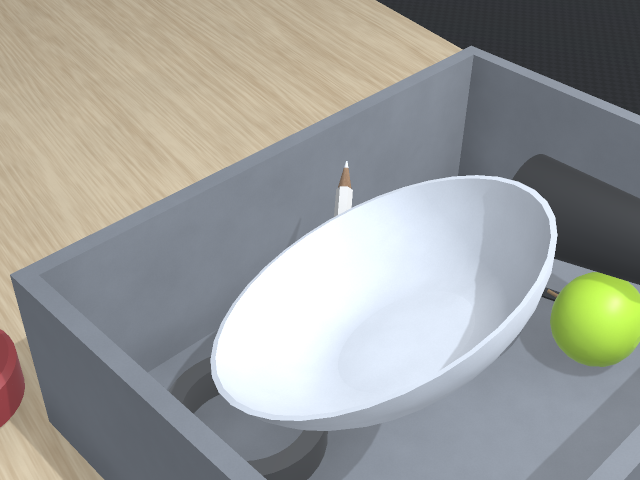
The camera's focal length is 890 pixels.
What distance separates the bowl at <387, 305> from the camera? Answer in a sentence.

The range from the camera to the bowl at <387, 305> is 50.3 centimeters.

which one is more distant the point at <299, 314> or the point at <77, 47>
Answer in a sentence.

Checking the point at <299, 314> against the point at <77, 47>, the farther from the camera turns out to be the point at <77, 47>.

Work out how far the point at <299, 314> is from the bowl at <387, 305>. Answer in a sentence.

The distance from the point at <299, 314> to the bowl at <387, 305> is 5.1 centimeters.

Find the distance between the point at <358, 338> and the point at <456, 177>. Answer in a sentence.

The point at <456, 177> lies at a distance from the point at <358, 338> of about 10.7 centimeters.

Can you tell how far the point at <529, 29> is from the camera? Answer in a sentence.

The depth of the point at <529, 29> is 298.8 centimeters.

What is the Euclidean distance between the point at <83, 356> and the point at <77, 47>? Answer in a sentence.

Measured in 3D, the distance from the point at <83, 356> to the point at <77, 47> is 58.7 centimeters.

